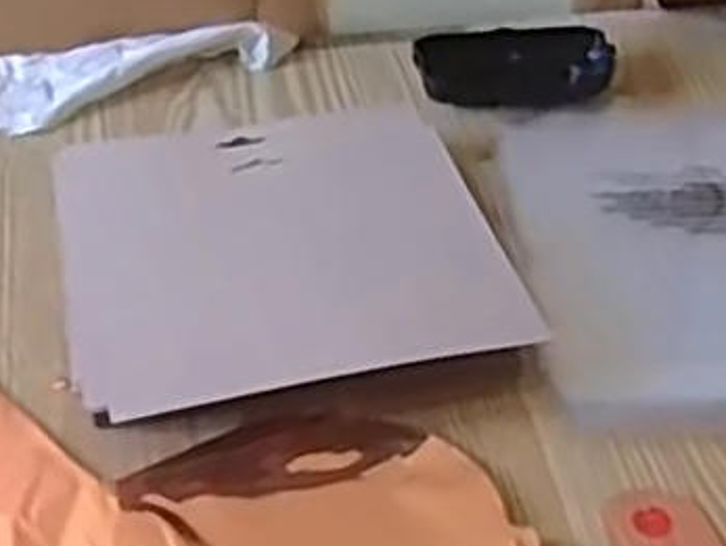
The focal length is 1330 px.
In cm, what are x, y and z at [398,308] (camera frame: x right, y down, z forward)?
(1.5, 1.6, 61.5)

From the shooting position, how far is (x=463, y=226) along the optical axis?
645mm

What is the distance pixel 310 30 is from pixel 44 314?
11.31 inches

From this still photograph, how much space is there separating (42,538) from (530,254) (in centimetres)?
28.7

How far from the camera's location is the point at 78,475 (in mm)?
561

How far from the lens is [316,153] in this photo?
68.0 cm

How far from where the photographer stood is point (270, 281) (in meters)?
0.624

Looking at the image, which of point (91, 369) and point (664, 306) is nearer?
point (91, 369)

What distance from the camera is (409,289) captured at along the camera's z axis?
624mm

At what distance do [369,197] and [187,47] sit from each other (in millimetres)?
199

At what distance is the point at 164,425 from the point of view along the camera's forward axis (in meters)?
0.593

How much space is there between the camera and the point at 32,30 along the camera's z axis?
2.639 ft

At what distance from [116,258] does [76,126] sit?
0.541ft

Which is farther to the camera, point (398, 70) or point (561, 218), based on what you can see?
point (398, 70)

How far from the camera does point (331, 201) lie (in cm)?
65.7

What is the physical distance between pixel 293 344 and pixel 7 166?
23.0cm

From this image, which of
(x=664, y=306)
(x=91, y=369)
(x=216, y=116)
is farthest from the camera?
(x=216, y=116)

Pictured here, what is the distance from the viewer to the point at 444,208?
0.654 meters

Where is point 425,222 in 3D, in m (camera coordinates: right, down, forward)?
(0.029, -0.024, 0.647)

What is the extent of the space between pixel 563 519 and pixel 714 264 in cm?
18.1

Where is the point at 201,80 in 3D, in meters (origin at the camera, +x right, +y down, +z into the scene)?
(-0.097, -0.116, 0.796)

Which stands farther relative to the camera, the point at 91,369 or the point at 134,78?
the point at 134,78

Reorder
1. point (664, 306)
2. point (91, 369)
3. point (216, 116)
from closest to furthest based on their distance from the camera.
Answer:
1. point (91, 369)
2. point (664, 306)
3. point (216, 116)
